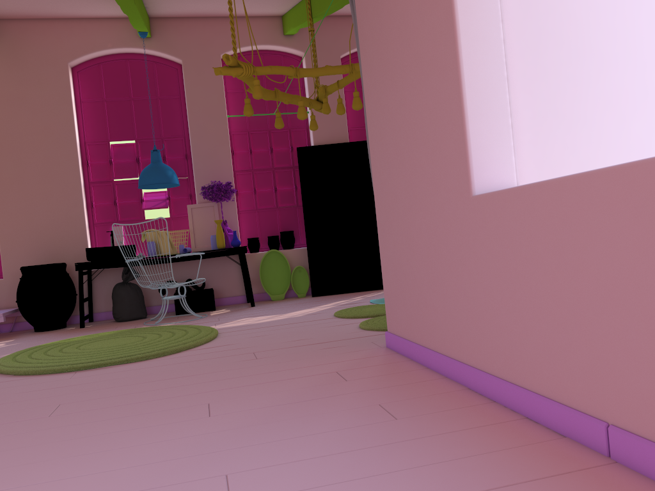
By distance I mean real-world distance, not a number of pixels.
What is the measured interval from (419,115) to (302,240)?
18.6 feet

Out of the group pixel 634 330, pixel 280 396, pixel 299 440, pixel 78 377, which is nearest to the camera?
pixel 634 330

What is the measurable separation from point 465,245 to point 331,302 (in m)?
4.60

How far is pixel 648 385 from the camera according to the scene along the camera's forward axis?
165 centimetres

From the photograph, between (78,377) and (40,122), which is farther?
(40,122)

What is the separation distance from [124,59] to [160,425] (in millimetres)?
6768

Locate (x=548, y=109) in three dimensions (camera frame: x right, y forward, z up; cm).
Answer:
(107, 275, 69)

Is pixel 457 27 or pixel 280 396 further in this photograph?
pixel 280 396

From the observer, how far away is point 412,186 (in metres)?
3.24

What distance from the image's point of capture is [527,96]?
8.93ft

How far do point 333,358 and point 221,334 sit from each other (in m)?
1.93

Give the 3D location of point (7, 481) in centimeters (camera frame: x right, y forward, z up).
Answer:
(-122, 216, -87)

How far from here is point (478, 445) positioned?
2047 millimetres

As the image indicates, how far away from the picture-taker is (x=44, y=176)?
7614 millimetres

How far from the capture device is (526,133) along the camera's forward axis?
2.72m

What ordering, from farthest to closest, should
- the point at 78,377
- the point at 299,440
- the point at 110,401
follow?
1. the point at 78,377
2. the point at 110,401
3. the point at 299,440

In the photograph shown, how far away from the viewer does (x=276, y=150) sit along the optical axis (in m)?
8.53

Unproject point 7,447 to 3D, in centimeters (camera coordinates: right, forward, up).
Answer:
(-145, 258, -89)

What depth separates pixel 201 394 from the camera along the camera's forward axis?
125 inches

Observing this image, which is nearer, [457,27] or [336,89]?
[457,27]

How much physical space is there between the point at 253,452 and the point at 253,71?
3.85 metres

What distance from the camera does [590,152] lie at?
2797 mm

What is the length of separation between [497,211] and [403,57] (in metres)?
1.26
